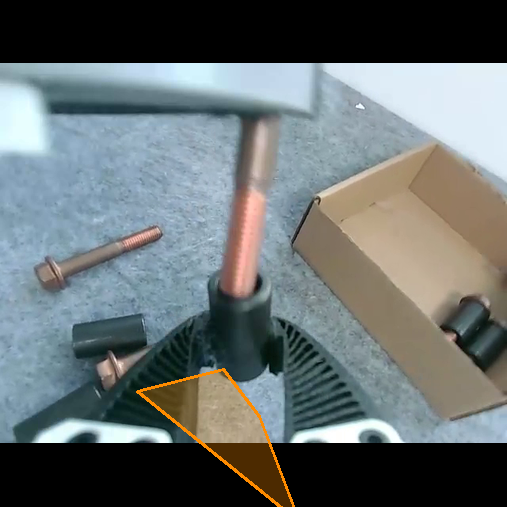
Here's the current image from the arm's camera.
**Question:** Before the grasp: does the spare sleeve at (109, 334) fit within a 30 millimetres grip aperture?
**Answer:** Yes.

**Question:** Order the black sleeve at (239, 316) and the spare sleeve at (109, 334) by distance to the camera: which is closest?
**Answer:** The black sleeve.

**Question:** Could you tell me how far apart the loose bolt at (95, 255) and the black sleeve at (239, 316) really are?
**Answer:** 146 millimetres.

